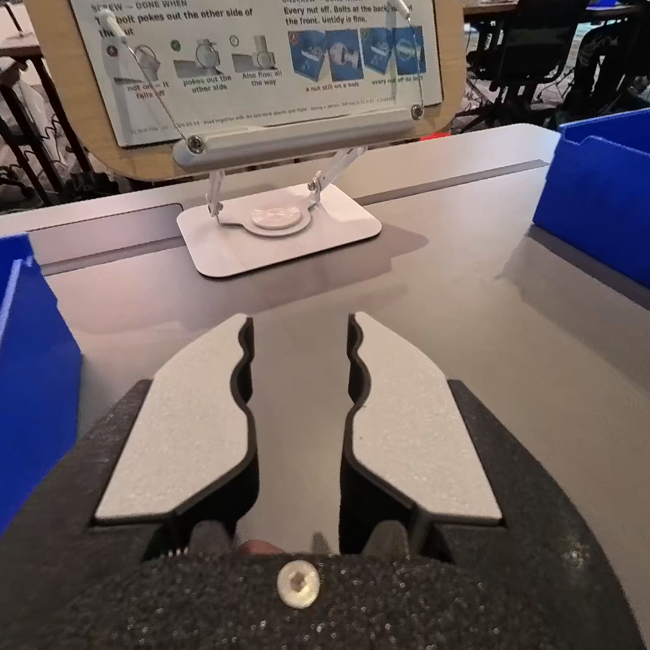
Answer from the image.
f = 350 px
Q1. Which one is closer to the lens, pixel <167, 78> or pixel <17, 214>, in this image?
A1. pixel <167, 78>

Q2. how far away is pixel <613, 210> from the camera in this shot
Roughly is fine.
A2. 36 cm

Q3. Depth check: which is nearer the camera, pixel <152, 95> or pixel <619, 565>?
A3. pixel <619, 565>

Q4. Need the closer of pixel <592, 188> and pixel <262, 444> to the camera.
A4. pixel <262, 444>

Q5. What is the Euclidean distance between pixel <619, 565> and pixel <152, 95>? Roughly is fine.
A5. 41 cm

